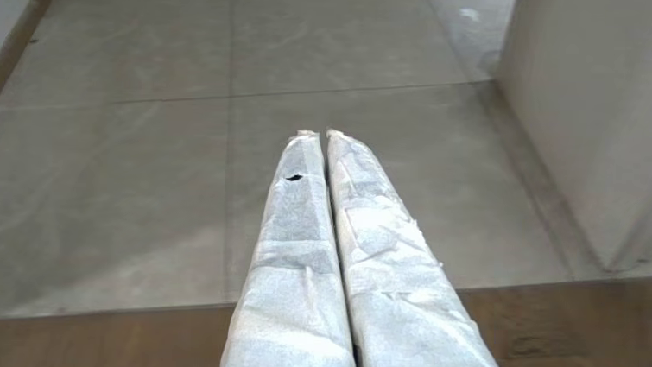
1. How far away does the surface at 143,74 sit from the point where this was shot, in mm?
1473 millimetres
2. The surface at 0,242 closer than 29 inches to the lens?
nope
